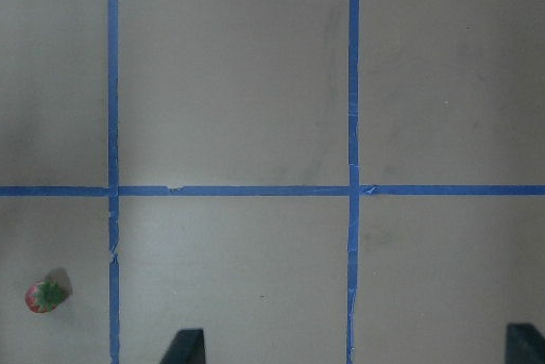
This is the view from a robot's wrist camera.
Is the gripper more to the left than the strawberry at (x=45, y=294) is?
No.
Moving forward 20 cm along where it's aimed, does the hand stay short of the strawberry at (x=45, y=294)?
Yes.
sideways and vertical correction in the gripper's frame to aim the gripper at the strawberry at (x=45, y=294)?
Left by 27.8 cm, down by 10.5 cm.
